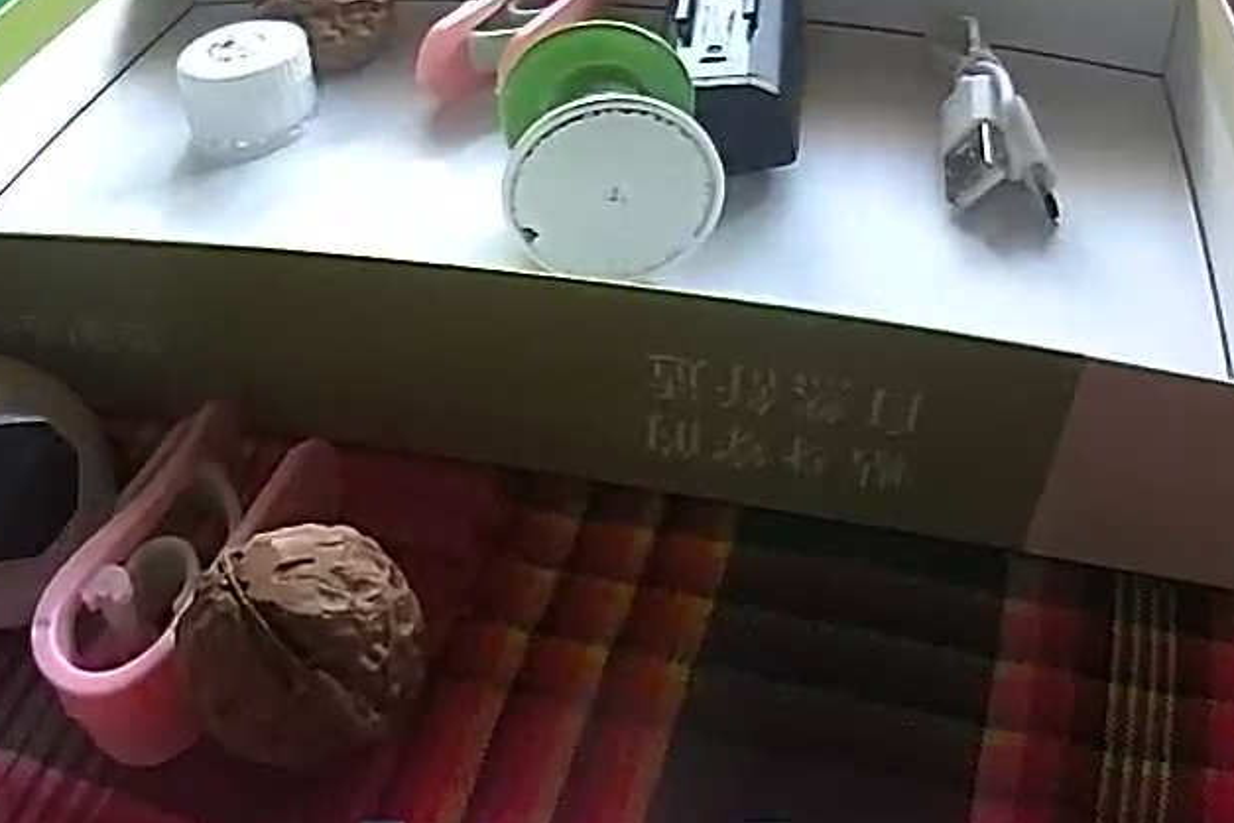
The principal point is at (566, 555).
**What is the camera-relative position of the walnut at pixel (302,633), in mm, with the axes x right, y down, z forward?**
(-27, 8, 123)

